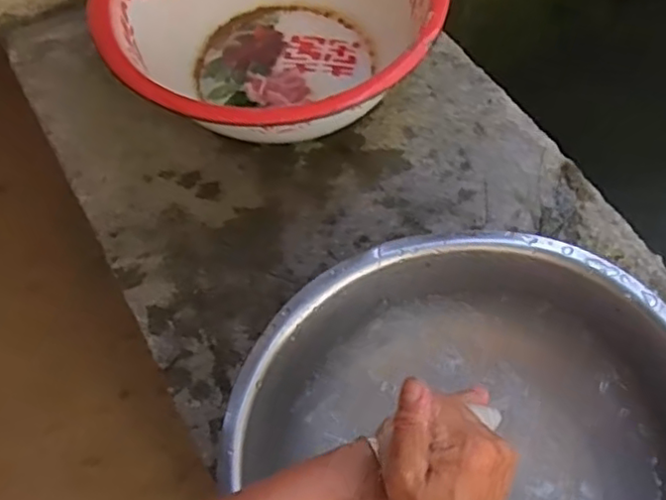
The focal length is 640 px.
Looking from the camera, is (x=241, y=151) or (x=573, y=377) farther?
(x=241, y=151)

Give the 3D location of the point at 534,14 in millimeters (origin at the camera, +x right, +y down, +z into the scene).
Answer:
(591, -676, 1878)

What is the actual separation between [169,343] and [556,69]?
1.821m

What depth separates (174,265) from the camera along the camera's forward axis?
25.88 inches

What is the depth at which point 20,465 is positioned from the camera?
135.4 cm

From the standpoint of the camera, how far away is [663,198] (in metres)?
1.638

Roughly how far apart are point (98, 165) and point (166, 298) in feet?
0.624

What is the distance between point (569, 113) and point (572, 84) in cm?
17.4

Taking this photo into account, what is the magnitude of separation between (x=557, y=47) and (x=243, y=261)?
1744 mm

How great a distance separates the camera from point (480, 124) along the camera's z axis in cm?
71.8

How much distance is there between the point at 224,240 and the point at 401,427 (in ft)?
1.208

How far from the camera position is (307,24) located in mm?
816

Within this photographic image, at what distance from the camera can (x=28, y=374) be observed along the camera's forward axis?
4.920 ft

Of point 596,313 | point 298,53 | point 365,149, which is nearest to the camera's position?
point 596,313

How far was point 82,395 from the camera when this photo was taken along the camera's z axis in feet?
4.638

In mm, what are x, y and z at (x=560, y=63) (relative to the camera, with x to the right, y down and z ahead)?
(749, -600, 2092)

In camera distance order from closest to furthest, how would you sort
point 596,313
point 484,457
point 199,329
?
1. point 484,457
2. point 596,313
3. point 199,329

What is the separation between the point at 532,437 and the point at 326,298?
0.684 ft

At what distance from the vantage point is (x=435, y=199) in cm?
66.9

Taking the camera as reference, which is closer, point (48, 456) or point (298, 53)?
point (298, 53)

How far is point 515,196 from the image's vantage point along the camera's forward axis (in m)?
0.663

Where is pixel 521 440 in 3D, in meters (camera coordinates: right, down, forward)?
(0.158, 0.160, 0.508)

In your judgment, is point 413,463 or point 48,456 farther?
point 48,456
